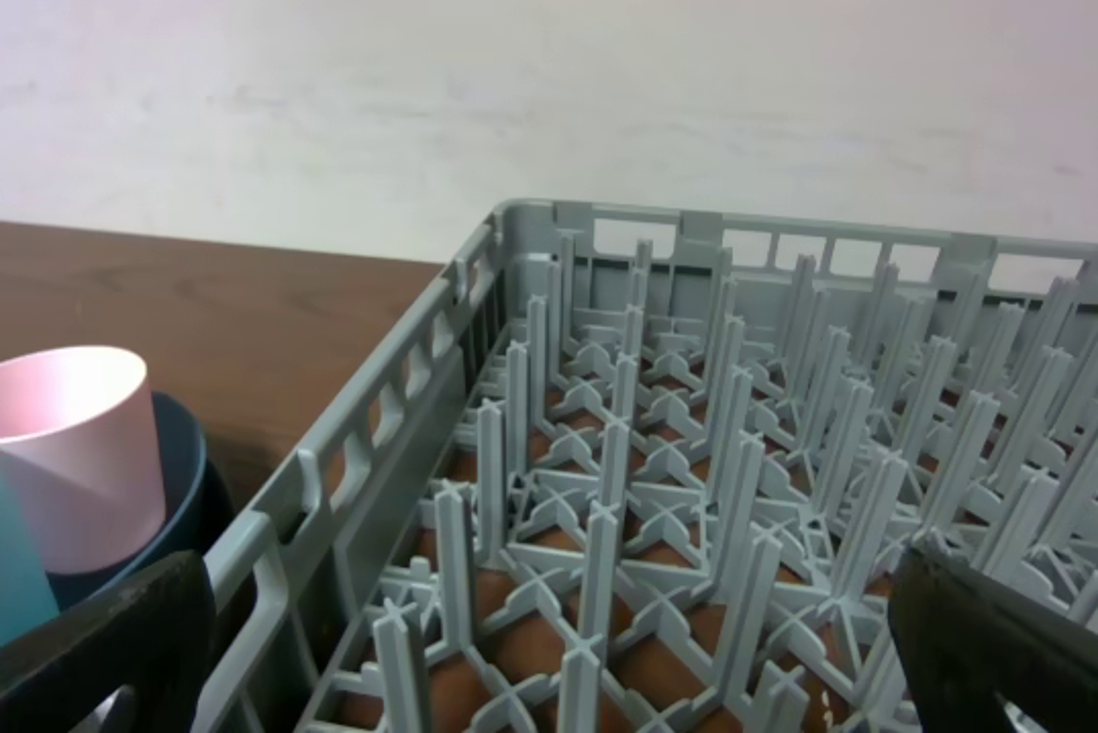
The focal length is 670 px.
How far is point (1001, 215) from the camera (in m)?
0.535
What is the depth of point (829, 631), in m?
0.284
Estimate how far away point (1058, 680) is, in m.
0.062
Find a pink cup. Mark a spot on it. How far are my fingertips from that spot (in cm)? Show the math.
Where the fingertips would meet: at (551, 606), depth ≈ 9.5 cm
Pink cup: at (58, 458), depth ≈ 25.1 cm
Ahead = object depth - fingertip depth = 25.1 - 9.5 = 15.6 cm
Right of the fingertips ≈ -18.9 cm
Down from the fingertips ≈ 0.2 cm
Total distance = sqrt(ahead^2 + right^2 + down^2) = sqrt(15.6^2 + (-18.9)^2 + 0.2^2) = 24.5 cm
